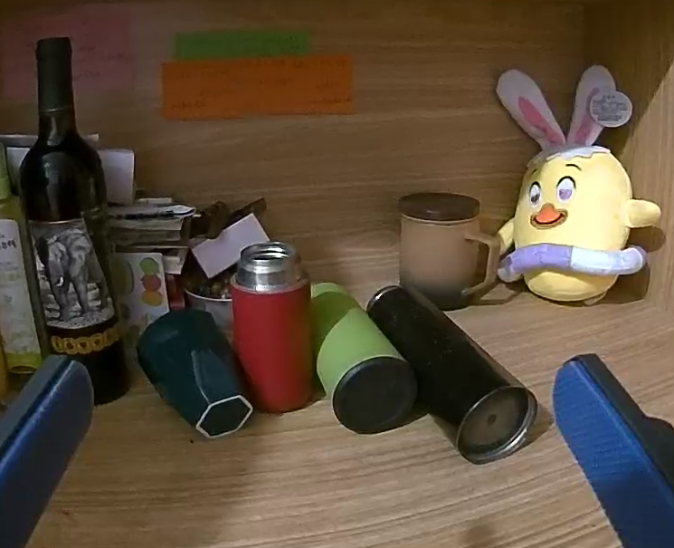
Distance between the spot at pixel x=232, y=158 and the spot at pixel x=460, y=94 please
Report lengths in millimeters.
278 millimeters
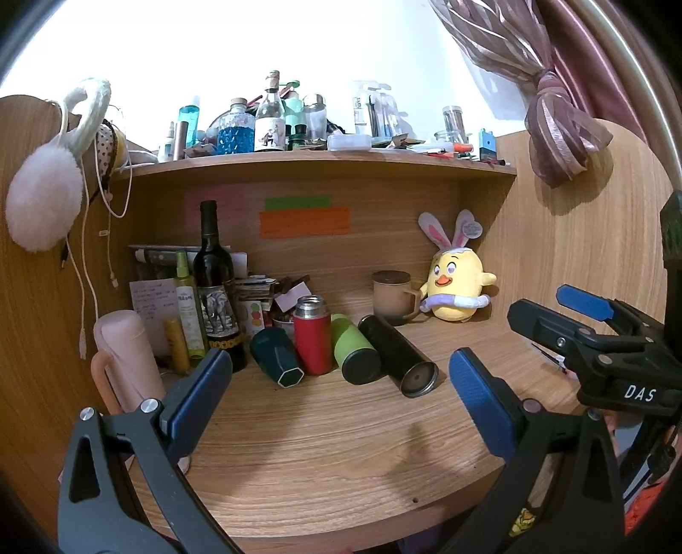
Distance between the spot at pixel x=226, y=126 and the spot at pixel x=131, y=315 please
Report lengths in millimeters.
316 millimeters
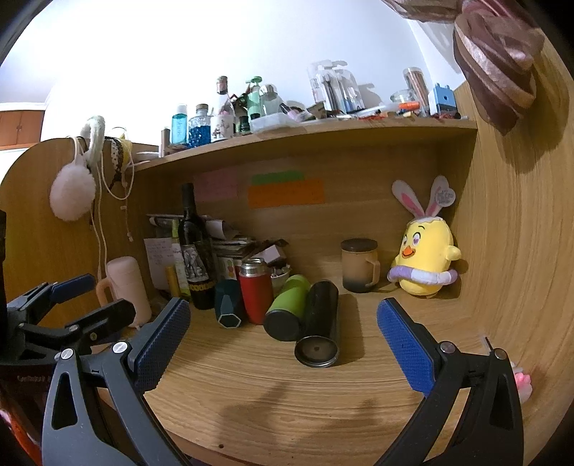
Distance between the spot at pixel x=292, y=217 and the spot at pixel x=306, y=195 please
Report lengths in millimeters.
70 millimeters
